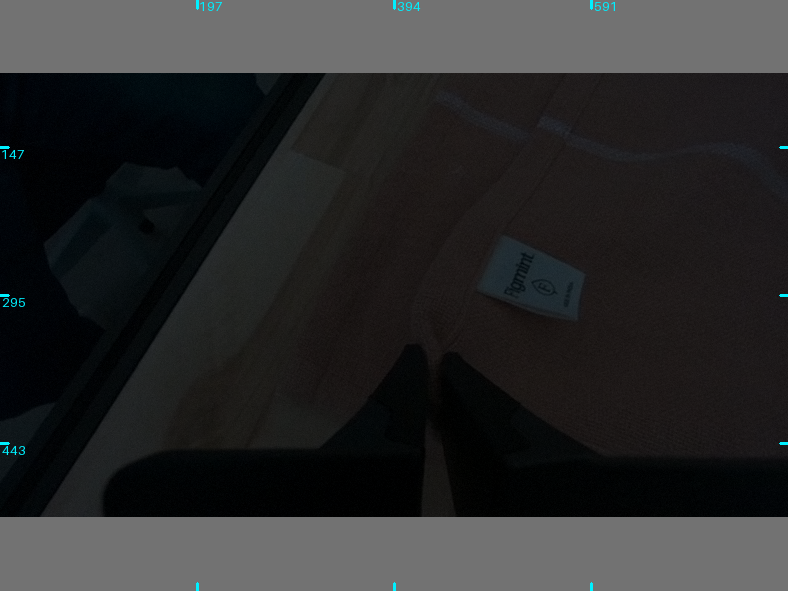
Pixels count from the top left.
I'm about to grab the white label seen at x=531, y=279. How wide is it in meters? Somewhere near 0.034 meters.
